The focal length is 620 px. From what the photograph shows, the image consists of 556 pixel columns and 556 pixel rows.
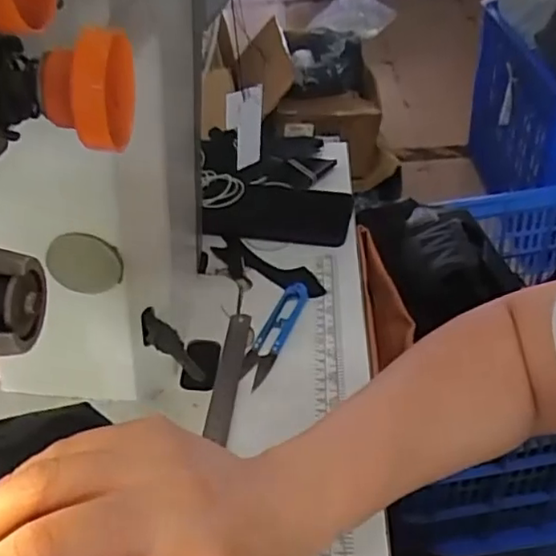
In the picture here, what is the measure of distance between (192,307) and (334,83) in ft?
4.688

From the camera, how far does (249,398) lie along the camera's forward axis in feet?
1.604

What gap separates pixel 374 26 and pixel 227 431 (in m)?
1.685

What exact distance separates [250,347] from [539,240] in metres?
0.711

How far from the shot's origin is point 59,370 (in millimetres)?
464

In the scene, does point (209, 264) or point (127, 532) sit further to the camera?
point (209, 264)

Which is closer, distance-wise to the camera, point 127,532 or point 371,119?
point 127,532

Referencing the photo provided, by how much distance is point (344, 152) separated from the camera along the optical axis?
2.492 ft

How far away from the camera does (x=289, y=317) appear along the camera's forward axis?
542 mm

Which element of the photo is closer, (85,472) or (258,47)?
(85,472)

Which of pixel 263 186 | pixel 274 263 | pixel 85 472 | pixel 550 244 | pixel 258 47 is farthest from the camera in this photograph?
pixel 258 47

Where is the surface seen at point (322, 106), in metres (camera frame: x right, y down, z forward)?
(0.124, -0.474, 1.703)

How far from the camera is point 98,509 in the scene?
20.1 centimetres

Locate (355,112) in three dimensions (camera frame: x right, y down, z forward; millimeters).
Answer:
(215, -457, 1704)

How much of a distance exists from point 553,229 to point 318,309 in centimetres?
65.9

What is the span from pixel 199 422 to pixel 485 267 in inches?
17.47

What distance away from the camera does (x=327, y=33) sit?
184.8cm

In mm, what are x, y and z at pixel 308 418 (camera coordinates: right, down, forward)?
(23, 108, 480)

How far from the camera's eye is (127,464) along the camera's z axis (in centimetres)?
22.1

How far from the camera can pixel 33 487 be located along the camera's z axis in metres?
0.205

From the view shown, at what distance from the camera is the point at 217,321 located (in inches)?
21.69

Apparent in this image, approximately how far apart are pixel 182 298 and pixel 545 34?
1.338m

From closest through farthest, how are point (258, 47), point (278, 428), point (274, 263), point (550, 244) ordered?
point (278, 428), point (274, 263), point (550, 244), point (258, 47)
